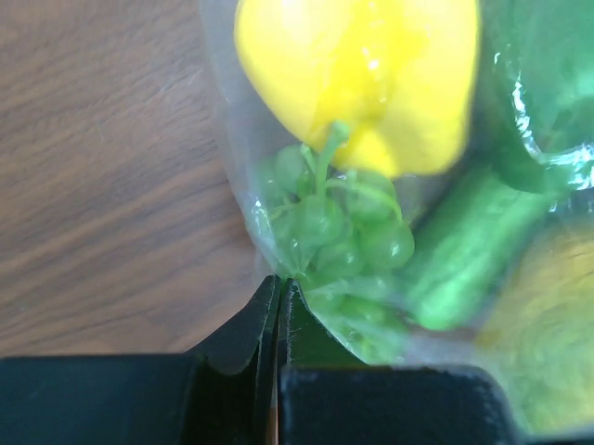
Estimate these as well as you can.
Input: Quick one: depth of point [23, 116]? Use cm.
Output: 16.6 centimeters
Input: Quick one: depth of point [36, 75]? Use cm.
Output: 16.1 centimeters
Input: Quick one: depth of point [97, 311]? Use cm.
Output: 20.3 centimeters
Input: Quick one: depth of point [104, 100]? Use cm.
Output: 16.6 centimeters
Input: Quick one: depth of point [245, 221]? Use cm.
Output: 18.4 centimeters
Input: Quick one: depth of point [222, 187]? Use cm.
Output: 18.3 centimeters
